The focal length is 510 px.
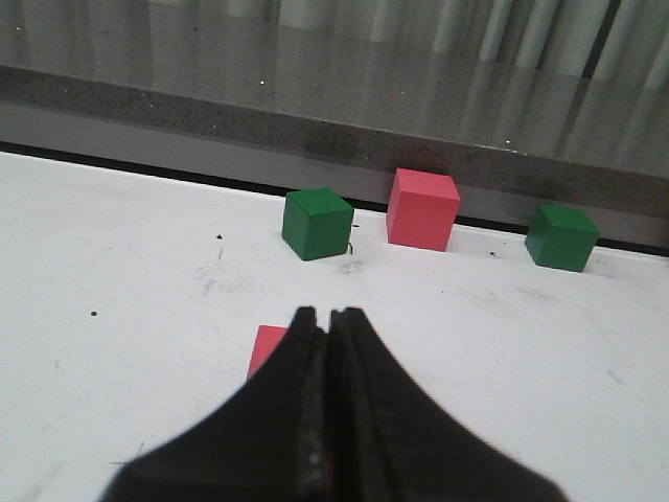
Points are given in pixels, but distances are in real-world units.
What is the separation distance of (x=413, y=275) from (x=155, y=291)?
0.743ft

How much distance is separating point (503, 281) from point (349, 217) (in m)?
0.16

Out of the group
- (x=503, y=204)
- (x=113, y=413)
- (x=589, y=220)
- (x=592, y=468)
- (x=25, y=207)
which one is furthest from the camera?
(x=503, y=204)

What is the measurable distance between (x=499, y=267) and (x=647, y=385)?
6.46 inches

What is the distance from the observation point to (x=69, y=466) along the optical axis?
10.34 inches

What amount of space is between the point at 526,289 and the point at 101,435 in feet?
1.23

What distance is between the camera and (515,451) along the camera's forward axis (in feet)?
1.04

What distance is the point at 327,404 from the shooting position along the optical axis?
97 millimetres

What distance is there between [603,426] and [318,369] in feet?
1.08

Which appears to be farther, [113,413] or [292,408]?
[113,413]

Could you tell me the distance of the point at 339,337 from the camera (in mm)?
111

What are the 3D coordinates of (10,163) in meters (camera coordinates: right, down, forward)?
(-0.342, -0.067, 0.545)

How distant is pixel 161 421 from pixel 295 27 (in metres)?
0.92

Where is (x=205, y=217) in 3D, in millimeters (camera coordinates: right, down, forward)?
(-130, -11, 512)

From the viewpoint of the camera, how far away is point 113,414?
0.29 metres

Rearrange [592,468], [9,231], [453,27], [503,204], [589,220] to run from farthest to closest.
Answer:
[453,27]
[503,204]
[589,220]
[9,231]
[592,468]

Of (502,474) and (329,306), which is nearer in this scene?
(502,474)

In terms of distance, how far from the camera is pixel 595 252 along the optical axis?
22.69 inches

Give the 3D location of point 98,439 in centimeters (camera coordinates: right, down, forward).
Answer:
(-12.8, 11.4, 27.9)

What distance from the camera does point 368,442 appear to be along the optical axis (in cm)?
7.2

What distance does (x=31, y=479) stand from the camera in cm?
25.4

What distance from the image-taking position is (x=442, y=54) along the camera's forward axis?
3.430ft

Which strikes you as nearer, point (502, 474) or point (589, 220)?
point (502, 474)
